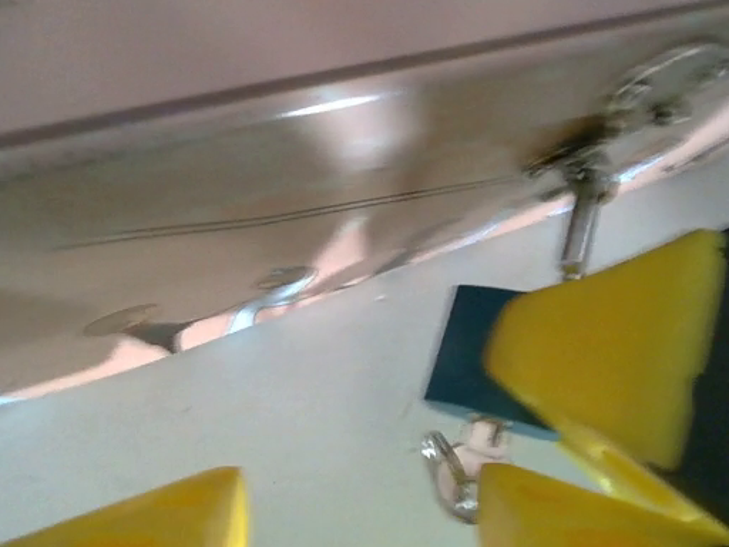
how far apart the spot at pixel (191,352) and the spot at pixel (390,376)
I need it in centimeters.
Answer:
4.7
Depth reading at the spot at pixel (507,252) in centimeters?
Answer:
15.7
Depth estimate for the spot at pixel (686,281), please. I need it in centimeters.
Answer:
7.3
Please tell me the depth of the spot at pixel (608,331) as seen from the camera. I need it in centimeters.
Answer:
8.0
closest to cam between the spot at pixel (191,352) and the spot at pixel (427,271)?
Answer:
spot at pixel (191,352)
